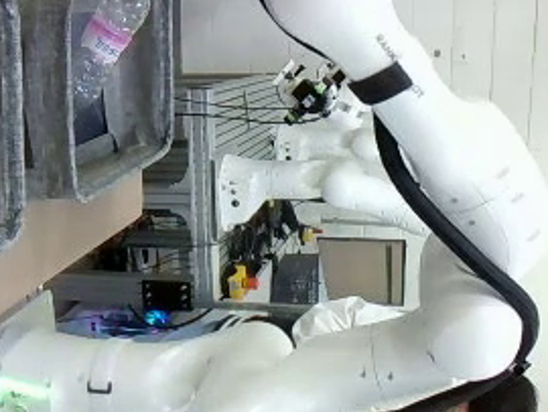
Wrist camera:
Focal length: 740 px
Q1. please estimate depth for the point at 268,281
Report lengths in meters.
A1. 2.51 metres

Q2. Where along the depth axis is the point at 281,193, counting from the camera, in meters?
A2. 2.03 metres

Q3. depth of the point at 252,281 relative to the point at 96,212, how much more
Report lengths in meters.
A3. 1.31 metres

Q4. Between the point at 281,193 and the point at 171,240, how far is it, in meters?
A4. 0.45 metres

